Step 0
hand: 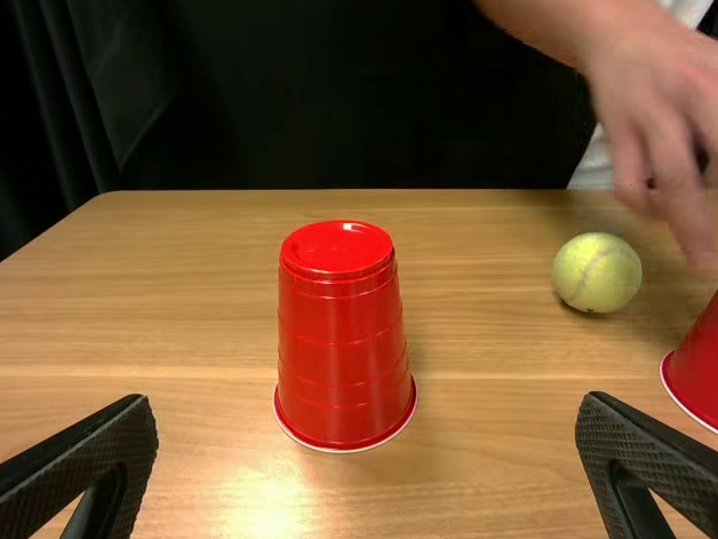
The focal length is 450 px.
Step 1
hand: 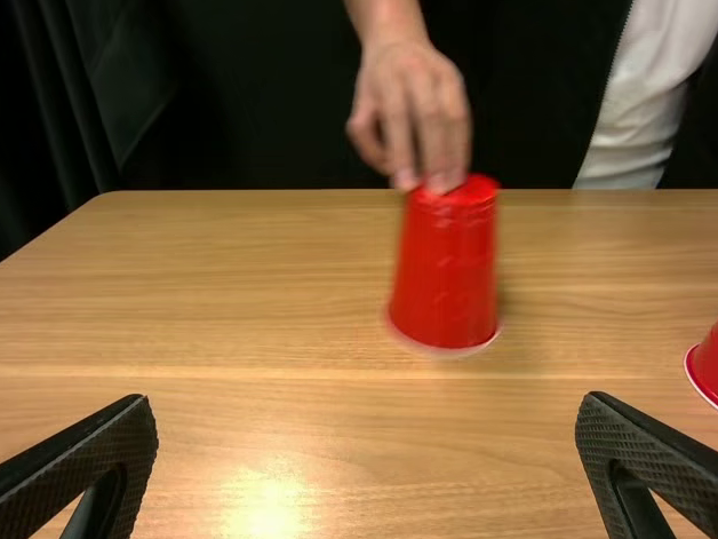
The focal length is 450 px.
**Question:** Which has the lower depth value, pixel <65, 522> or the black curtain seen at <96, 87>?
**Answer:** pixel <65, 522>

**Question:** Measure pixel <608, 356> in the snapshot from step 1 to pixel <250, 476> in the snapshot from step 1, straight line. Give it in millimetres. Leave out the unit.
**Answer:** 261

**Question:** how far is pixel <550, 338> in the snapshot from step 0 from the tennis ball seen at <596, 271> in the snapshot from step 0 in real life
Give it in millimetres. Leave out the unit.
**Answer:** 62

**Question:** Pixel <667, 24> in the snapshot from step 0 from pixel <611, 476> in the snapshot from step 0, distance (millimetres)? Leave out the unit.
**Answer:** 326

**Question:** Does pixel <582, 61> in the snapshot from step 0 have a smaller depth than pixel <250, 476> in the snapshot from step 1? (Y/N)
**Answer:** N

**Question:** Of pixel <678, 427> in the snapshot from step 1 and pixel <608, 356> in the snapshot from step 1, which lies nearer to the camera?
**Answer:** pixel <678, 427> in the snapshot from step 1

